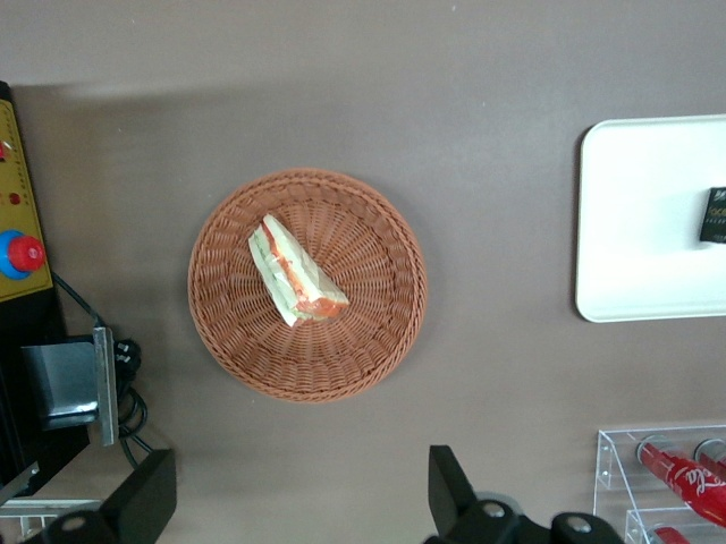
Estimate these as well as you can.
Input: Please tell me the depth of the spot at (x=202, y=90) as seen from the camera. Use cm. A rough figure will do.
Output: 55 cm
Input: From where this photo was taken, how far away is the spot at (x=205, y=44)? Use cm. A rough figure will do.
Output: 54 cm
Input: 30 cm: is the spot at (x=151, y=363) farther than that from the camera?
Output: Yes
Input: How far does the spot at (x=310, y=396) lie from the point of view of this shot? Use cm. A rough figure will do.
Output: 57 cm
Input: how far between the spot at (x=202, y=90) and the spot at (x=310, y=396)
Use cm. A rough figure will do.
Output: 41 cm
